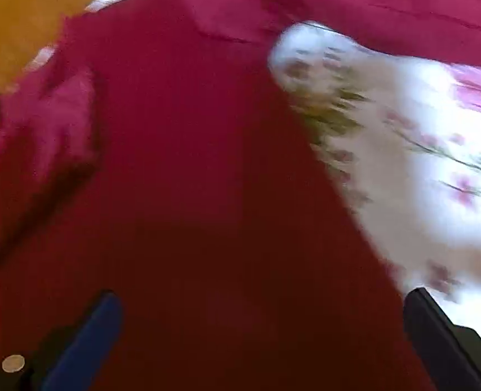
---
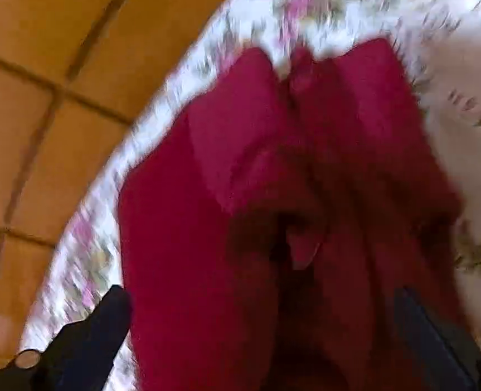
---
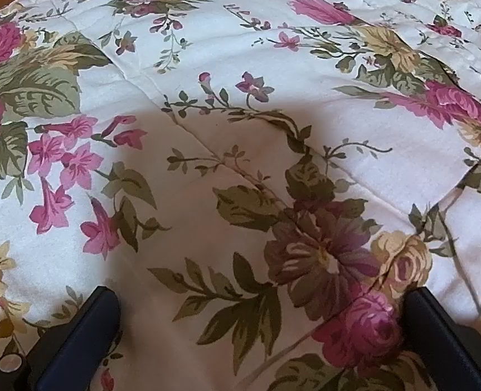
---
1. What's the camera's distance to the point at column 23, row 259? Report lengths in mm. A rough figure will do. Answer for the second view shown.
Roughly 717 mm from the viewpoint.
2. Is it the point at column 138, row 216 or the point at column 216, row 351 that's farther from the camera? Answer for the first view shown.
Farther: the point at column 138, row 216
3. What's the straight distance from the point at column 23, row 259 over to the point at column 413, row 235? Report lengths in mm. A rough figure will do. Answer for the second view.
Somewhere around 851 mm.
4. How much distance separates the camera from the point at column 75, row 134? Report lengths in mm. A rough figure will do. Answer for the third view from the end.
Its depth is about 218 mm.
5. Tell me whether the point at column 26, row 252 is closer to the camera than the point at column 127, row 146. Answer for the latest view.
yes
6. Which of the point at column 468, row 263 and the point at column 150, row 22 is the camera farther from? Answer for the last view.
The point at column 150, row 22.
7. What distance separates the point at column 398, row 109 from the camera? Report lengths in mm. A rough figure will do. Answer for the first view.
Around 174 mm.
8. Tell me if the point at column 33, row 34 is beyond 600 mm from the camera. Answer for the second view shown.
no
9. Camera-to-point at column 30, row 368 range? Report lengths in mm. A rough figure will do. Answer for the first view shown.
It's 64 mm away.
